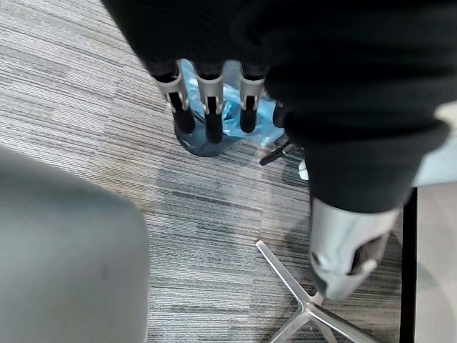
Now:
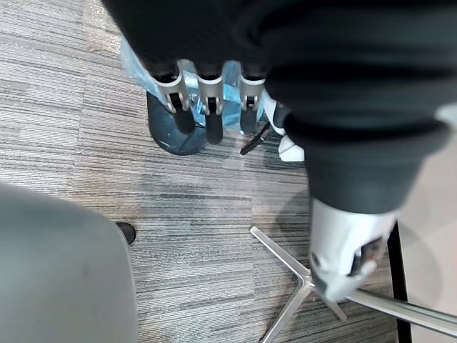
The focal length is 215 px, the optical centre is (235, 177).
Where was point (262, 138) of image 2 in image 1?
[284, 151]
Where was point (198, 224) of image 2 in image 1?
[204, 228]
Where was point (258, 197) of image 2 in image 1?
[269, 211]
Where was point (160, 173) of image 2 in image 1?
[176, 170]
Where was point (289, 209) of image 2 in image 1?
[300, 229]
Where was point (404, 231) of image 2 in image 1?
[423, 275]
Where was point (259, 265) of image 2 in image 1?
[259, 281]
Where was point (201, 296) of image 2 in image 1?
[195, 301]
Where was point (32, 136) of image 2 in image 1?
[63, 117]
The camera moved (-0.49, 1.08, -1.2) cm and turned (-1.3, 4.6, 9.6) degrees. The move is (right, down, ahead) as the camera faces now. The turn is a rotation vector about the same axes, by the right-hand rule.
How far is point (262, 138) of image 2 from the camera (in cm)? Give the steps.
Same point in image 1: (284, 151)
Lens distortion: small
Corrected for the turn = (284, 151) rotated by (1.3, -4.6, -9.6) degrees = (261, 140)
Disparity in y = 140 − 138 = 2 px, too small to triangulate
Depth ≈ 61.7 cm
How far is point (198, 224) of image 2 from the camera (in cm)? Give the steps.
Same point in image 1: (204, 228)
Lens distortion: small
Corrected for the turn = (204, 228) rotated by (1.3, -4.6, -9.6) degrees = (195, 229)
Disparity in y = 229 − 224 = 5 px, too small to triangulate
Depth ≈ 57.9 cm
